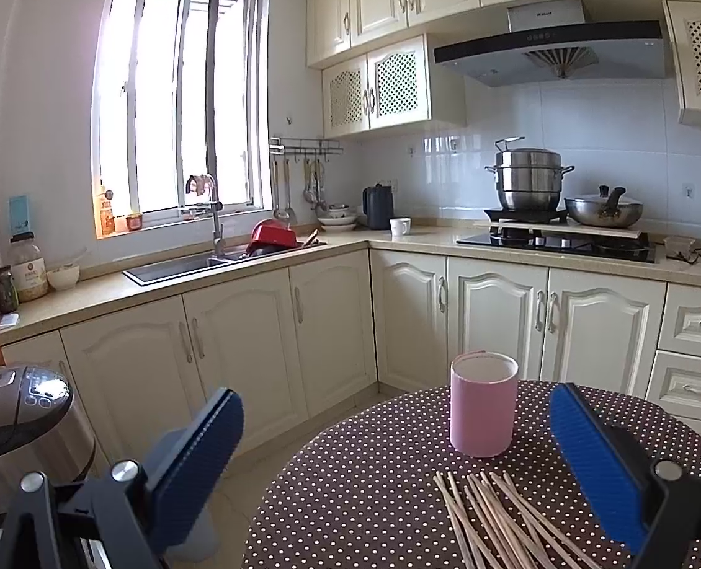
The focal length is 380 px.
Operator: How far back from the cup seen at (x=483, y=403) is point (x=324, y=308) along the optical axis? Round it. Answer in a sentence.
Robot: Point (x=324, y=308) is farther by 1.2 m.
Operator: The chopsticks seen at (x=516, y=556) or point (x=626, y=532), farther from camera? Answer in a sentence.
Robot: The more distant is the chopsticks seen at (x=516, y=556).
Operator: From the camera, how far is point (x=442, y=515)? Round it. Tell me briefly.
Robot: About 0.3 m.
Operator: What is the depth value of point (x=290, y=180)? Round it. Tell me briefly.
Robot: Depth: 2.1 m.
Operator: Work out how far point (x=297, y=206) is from the camera's viewpoint. Round it. Tell me briefly.
Robot: Maybe 2.2 m.
Operator: what depth is point (x=296, y=7) at
Round it. Tell me briefly.
Robot: 1.9 m, roughly.
